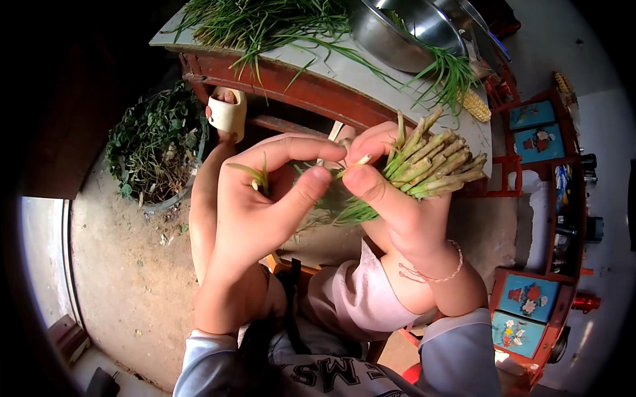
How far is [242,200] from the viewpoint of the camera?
0.389 ft

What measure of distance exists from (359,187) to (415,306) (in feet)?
0.852

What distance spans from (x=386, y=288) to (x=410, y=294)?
4.2cm

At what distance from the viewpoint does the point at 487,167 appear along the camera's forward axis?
0.391 meters

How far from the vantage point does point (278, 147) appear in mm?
119

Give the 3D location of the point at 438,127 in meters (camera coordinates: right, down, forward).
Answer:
(0.193, -0.145, 0.323)

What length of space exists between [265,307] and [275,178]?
0.276 metres

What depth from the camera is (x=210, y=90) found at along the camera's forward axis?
15.21 inches

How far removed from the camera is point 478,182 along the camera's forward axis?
3.098 ft

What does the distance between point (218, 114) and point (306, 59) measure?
29.2cm

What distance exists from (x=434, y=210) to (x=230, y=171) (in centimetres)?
13.1

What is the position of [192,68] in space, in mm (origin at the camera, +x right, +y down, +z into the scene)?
(-293, -283, 271)

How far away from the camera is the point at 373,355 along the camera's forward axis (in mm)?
400

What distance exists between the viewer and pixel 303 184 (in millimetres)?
123

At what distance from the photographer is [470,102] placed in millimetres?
331

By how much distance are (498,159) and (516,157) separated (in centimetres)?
12.4

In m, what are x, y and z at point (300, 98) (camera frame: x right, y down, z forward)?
(-0.068, -0.218, 0.371)

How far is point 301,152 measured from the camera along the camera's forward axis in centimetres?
12.2
